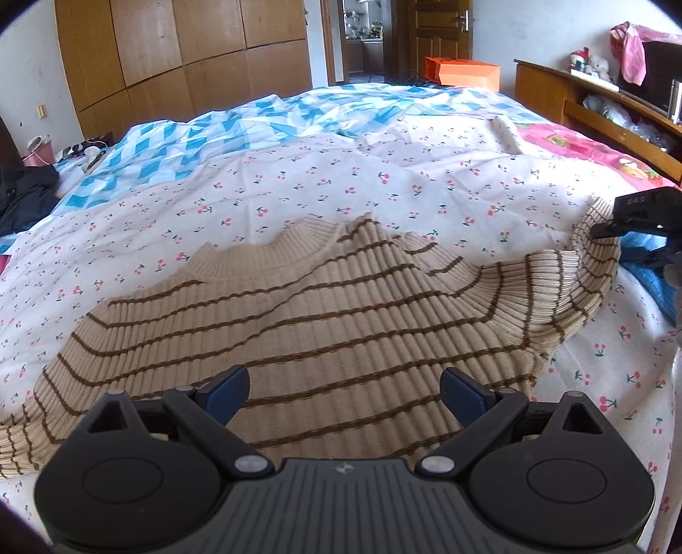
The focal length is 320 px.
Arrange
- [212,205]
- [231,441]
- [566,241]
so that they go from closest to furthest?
[231,441] < [566,241] < [212,205]

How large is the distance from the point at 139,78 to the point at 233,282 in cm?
213.4

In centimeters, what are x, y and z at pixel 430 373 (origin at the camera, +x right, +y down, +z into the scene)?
(5.6, 4.9, 19.7)

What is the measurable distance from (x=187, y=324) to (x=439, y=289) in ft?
0.665

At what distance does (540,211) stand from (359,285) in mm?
242

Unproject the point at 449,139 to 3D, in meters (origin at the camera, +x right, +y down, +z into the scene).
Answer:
(0.193, -0.287, 0.509)

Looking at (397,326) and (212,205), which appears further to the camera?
(212,205)

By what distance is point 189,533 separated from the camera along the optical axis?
0.123 feet

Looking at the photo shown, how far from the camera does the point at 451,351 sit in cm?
20.4

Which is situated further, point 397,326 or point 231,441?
point 397,326

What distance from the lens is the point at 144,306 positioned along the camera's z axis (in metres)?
0.254

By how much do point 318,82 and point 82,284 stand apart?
230.8 centimetres

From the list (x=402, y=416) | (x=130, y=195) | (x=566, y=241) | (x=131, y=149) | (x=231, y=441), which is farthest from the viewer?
(x=131, y=149)

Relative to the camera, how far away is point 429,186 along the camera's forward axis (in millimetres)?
347

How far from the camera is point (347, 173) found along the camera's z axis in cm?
38.7

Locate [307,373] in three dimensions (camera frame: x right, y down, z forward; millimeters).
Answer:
(-24, 50, 204)

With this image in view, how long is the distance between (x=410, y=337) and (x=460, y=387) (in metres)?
0.103

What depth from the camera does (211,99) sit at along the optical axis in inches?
65.43

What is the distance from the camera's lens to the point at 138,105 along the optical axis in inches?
58.10

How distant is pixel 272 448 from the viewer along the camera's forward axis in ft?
0.553

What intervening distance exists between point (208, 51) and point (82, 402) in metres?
2.150

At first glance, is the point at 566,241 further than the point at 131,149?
No

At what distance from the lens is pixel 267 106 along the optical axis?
2.835ft
